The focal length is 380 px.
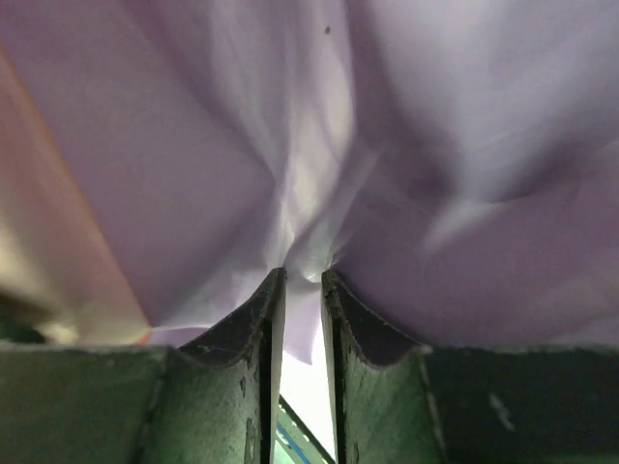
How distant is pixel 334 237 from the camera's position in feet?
0.436

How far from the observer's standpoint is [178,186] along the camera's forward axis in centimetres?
14.9

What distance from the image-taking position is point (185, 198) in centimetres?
15.1

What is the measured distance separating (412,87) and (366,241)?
5.3cm

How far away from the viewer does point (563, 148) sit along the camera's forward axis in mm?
68

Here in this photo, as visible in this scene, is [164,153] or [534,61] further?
[164,153]

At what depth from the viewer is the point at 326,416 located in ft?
0.827

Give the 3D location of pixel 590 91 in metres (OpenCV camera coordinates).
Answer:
(0.046, -0.023, 0.061)

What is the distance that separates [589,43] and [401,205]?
54 mm

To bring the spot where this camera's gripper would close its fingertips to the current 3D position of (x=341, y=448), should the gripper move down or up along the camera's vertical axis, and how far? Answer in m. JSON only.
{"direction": "down", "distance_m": 0.039}

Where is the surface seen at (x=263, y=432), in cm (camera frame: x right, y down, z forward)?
(-1.1, 4.9, 9.3)

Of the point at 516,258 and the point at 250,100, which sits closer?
the point at 516,258

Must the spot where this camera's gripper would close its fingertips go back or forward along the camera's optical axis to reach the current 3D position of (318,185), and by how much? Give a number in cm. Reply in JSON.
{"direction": "back", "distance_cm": 2.6}

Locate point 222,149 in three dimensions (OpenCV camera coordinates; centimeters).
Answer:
(-3.1, -3.1, 13.8)

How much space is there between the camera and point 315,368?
21.7 centimetres

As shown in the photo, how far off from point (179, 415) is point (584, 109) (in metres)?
0.076

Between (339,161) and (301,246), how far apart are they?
0.047 meters

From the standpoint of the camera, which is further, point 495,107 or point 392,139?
point 392,139

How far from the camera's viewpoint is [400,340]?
0.080 metres

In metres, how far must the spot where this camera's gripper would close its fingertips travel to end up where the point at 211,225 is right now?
0.044

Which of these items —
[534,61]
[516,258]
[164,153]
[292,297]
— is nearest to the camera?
[534,61]

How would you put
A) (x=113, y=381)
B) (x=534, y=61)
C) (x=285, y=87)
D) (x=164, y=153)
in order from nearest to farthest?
(x=113, y=381), (x=534, y=61), (x=285, y=87), (x=164, y=153)

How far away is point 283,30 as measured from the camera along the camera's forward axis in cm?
9.8

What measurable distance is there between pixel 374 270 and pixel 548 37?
8.0 centimetres

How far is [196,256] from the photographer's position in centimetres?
16.4

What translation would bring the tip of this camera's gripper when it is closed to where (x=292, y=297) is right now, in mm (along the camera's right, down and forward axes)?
(-5, 11, 19)
